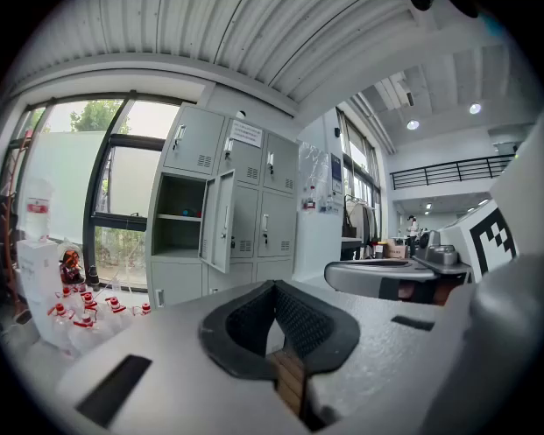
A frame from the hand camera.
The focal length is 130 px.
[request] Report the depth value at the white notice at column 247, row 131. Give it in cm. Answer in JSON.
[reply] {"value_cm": 77.7}
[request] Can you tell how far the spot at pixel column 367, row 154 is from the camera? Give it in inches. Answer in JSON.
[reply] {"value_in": 158.6}
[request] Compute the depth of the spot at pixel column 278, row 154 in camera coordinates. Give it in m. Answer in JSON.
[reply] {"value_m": 0.899}
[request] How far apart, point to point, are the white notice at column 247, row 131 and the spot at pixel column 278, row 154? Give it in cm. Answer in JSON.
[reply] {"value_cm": 26.5}
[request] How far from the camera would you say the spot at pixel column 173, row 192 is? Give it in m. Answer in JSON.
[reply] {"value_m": 0.840}
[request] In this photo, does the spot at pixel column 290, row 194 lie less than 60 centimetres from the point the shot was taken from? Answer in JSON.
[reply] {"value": false}
